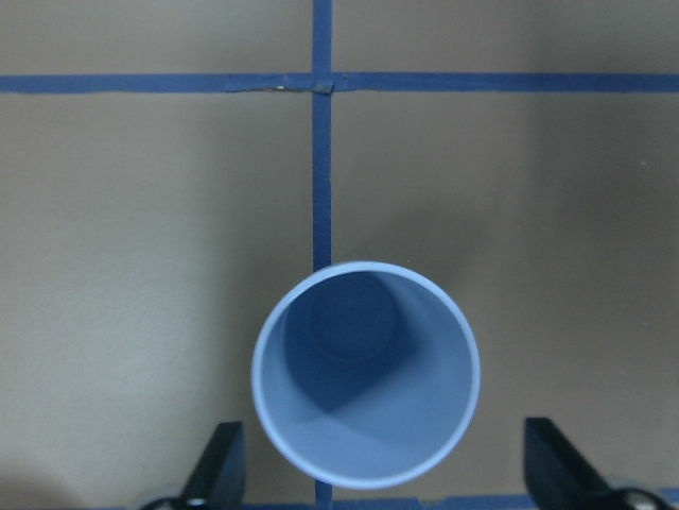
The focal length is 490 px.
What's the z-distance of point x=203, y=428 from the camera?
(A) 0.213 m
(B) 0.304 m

(B)

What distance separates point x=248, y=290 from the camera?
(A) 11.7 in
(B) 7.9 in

(A)

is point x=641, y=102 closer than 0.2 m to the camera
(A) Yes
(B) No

(B)

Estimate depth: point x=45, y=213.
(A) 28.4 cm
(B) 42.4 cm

(A)

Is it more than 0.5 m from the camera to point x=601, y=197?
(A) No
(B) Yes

(A)

